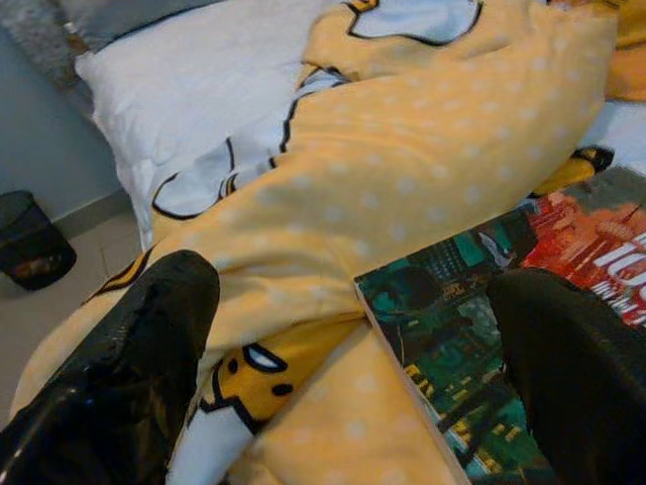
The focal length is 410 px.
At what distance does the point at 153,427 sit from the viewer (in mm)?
67

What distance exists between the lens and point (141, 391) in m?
0.064

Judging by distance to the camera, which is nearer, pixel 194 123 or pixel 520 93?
pixel 520 93

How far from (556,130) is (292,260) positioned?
20.0 centimetres

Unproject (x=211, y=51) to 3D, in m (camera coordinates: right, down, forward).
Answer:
(-0.213, -0.369, 0.795)

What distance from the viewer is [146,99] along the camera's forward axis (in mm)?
694

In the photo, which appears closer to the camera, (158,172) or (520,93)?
(520,93)

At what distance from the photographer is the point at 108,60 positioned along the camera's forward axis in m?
0.966

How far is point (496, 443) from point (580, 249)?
0.122 meters

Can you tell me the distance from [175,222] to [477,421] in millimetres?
298

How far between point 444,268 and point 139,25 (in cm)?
118.2

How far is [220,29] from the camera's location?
0.893 metres

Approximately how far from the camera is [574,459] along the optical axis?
71 mm

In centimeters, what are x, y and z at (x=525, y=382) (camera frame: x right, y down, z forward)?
(4.3, 3.0, 8.6)

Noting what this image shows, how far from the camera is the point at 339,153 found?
26.5cm

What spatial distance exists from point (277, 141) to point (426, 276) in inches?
6.70

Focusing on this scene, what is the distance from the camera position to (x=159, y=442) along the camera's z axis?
69 millimetres

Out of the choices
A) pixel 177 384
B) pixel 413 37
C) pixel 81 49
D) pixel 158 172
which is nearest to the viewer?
pixel 177 384

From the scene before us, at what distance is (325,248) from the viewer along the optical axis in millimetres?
236

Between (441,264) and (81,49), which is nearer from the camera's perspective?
(441,264)

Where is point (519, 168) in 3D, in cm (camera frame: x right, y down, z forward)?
(12.8, -4.7, 26.3)

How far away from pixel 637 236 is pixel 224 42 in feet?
2.607

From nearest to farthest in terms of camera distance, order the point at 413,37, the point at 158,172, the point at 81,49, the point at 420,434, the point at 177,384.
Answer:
the point at 177,384
the point at 420,434
the point at 413,37
the point at 158,172
the point at 81,49
